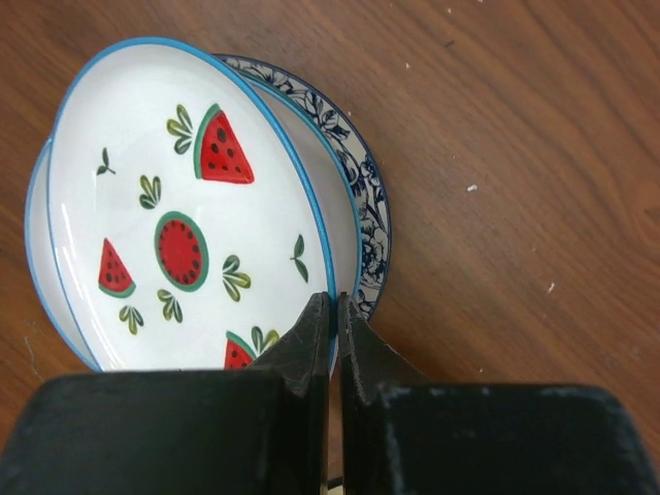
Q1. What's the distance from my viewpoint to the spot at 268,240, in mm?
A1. Approximately 179mm.

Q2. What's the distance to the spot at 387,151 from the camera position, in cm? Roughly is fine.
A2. The depth is 26cm.

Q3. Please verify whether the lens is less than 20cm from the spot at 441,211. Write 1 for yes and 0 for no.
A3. 0

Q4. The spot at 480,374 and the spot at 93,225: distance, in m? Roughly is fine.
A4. Close to 0.27m.

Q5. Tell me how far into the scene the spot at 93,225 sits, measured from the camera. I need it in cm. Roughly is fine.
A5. It's roughly 23cm from the lens.

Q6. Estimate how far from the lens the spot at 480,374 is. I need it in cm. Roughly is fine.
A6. Depth: 29cm.

